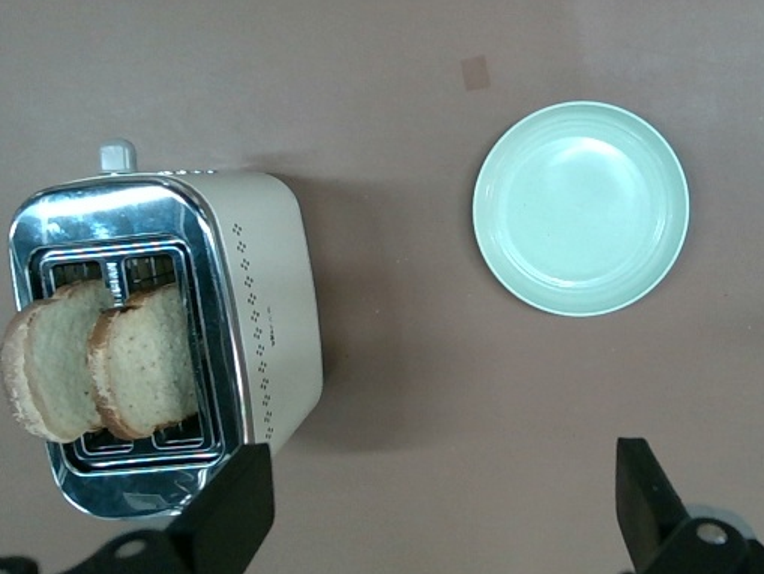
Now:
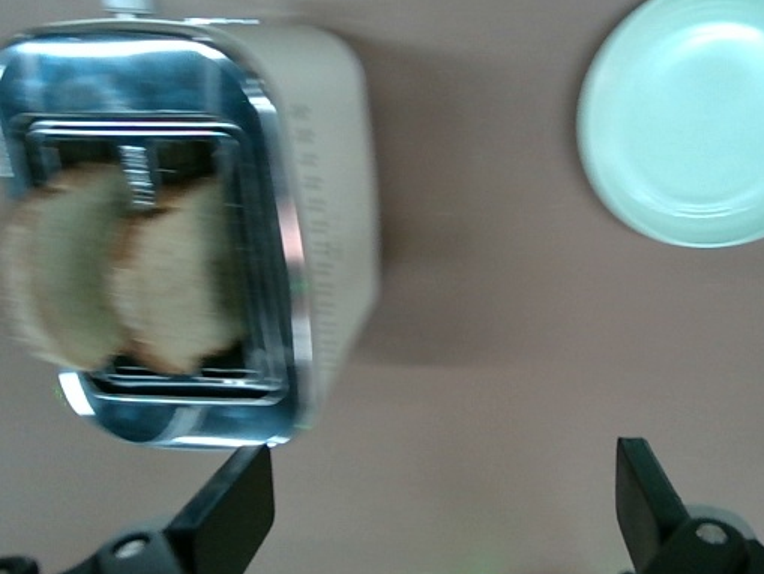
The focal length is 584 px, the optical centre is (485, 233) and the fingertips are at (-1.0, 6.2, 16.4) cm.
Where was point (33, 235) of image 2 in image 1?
[31, 330]
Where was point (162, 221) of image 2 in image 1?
[130, 315]
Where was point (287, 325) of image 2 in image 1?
[231, 398]
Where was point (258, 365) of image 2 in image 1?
[210, 434]
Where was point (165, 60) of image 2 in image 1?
[137, 200]
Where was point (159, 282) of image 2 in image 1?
[125, 361]
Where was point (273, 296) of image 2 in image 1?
[221, 374]
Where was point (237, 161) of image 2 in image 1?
[189, 266]
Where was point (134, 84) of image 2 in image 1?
[114, 218]
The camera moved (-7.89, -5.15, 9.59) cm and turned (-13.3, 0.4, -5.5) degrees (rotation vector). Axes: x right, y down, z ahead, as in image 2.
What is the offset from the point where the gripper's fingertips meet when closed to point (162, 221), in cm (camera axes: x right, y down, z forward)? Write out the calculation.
Match in image 1: (130, 315)
Lens distortion: small
Corrected for the turn = (130, 315) rotated by (13.3, -0.4, 5.5) degrees = (124, 144)
Shift in y = 144 - 221 = -77 px
Pixels from centre = 144 - 233 = -89 px
Depth = (focal length * move down - pixels from centre * move ahead) / shift = (584 * (-5.15) - (-89) * 9.59) / (-77) = (-3007.6 - (-853.51)) / (-77) = -2154.09 / (-77) = 28.0 cm
Right of the camera ~ -15.6 cm
Down from the camera ~ -0.6 cm
From the fingertips = (right, down, depth) - fingertips = (-15.6, -0.6, 28.0) - (-1.0, 6.2, 16.4) = (-14.6, -6.8, 11.6) cm
If I closed now, would that point be between the fingertips? no
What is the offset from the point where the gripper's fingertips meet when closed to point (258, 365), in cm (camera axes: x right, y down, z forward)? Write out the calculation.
Match in image 1: (210, 434)
Lens distortion: small
Corrected for the turn = (210, 434) rotated by (13.3, -0.4, 5.5) degrees = (207, 266)
Shift in y = 266 - 365 = -99 px
Pixels from centre = 266 - 233 = 33 px
Depth = (focal length * move down - pixels from centre * move ahead) / shift = (584 * (-5.15) - 33 * 9.59) / (-99) = (-3007.6 - 316.47) / (-99) = -3324.07 / (-99) = 33.6 cm
Right of the camera = (x - centre x) * depth / focal length = (258 - 485) * 33.6 / 584 = -13.1 cm
Down from the camera = (y - centre y) * depth / focal length = (365 - 233) * 33.6 / 584 = 7.6 cm
From the fingertips = (right, down, depth) - fingertips = (-13.1, 7.6, 33.6) - (-1.0, 6.2, 16.4) = (-12.1, 1.4, 17.2) cm
If I closed now, would that point be between the fingertips? no
